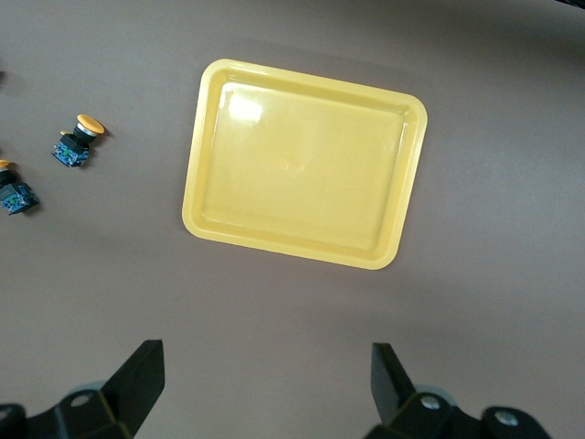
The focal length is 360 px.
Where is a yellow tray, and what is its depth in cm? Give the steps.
Pixel: (303, 160)
Endpoints: (192, 144), (411, 186)
Size in the image = √((411 − 192)² + (186 − 144)²) = 223 px
Actual size ≈ 33.6 cm
Depth = focal length × actual size / size in the image = 360 × 33.6 / 223 = 54.2 cm
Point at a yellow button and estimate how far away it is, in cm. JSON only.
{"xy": [86, 121], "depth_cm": 51.8}
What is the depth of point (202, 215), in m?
0.559
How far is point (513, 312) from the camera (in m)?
0.584
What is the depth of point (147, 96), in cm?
53.9
